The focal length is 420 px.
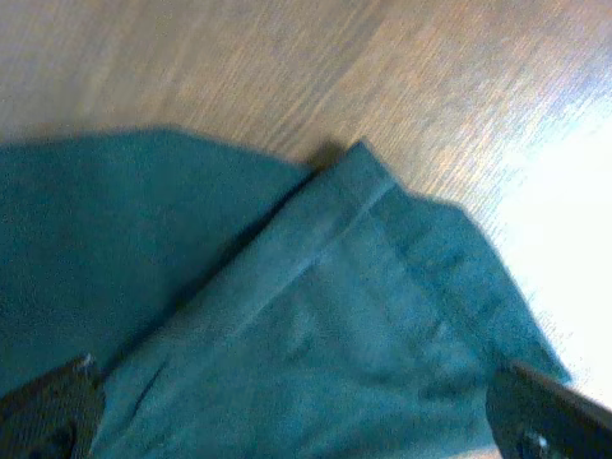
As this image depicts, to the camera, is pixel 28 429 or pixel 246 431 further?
pixel 246 431

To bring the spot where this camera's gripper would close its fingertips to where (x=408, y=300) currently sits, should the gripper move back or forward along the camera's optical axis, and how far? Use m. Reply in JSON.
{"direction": "forward", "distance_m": 0.148}

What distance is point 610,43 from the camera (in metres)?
0.213

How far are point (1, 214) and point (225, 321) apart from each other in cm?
17.8

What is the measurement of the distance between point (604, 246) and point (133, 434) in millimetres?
316

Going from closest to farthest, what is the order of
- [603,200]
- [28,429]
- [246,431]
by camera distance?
[28,429] → [603,200] → [246,431]

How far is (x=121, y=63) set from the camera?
257 millimetres

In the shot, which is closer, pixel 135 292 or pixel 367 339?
pixel 367 339

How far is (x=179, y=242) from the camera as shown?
264 mm

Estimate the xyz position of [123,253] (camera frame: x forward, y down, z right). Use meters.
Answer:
(0.271, 0.016, -0.121)

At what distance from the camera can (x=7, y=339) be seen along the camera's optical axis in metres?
0.293

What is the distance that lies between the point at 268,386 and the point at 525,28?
9.95 inches

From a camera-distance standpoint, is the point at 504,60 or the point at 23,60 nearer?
the point at 504,60

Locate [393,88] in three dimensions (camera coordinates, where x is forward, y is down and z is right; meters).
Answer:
(0.232, -0.079, 0.049)

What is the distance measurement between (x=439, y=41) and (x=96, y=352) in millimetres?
294

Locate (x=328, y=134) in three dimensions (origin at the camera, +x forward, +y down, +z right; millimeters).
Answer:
(241, -55, 13)

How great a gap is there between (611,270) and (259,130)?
20.9 centimetres

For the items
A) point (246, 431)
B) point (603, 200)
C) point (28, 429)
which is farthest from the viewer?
point (246, 431)

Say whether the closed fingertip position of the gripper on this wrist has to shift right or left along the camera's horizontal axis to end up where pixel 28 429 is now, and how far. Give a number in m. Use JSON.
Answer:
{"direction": "left", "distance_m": 0.044}

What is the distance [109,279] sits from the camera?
0.274m

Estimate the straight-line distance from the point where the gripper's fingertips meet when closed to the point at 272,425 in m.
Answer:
0.194

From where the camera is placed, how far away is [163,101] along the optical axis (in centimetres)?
25.5

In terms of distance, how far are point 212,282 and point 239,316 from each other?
2.8cm

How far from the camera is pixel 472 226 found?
9.16 inches

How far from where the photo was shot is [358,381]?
25.3cm

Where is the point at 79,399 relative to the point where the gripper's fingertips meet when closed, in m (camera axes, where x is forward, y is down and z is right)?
(-0.011, 0.001, -0.044)

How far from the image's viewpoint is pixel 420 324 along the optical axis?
9.57 inches
